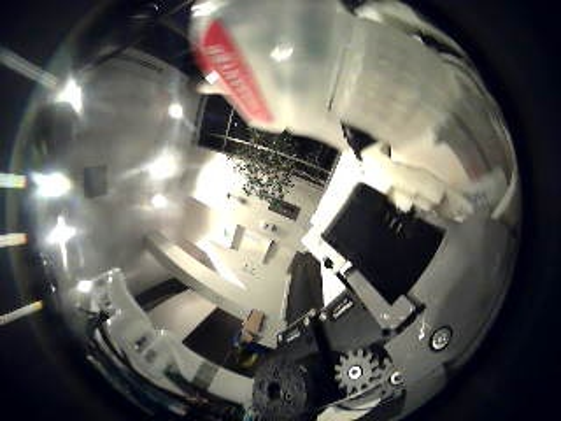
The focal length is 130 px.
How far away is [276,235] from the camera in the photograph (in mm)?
3456

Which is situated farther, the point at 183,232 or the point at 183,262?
the point at 183,232

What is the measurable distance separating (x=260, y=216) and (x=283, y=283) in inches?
79.62

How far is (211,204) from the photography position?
364.4 centimetres

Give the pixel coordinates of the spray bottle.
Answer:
(290, 62)

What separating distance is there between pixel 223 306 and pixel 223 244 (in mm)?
1799

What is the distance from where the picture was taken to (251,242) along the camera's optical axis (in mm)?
3813

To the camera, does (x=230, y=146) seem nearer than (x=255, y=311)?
No

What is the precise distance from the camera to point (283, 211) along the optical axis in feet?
10.786

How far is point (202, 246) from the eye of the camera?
158.65 inches

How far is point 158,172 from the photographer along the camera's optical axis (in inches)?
109.12

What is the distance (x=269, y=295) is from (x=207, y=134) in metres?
4.869

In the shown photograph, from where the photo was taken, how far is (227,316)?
3.438 m

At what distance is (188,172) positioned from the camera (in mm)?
3617

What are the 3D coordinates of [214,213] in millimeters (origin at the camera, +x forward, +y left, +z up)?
(3794, 1878, -182)

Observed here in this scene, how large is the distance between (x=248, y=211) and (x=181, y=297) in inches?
150.54

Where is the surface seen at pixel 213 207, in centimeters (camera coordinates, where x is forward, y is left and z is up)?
(365.3, 186.4, -2.4)

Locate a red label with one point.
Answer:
(232, 71)
